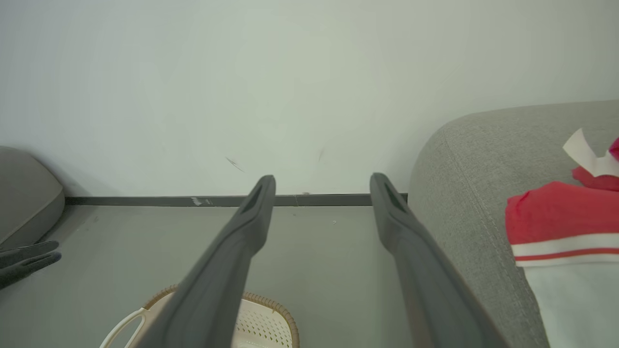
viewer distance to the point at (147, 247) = 694 millimeters.
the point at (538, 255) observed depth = 160 millimeters.
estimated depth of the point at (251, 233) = 81 millimeters.
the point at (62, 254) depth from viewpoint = 724 millimeters.
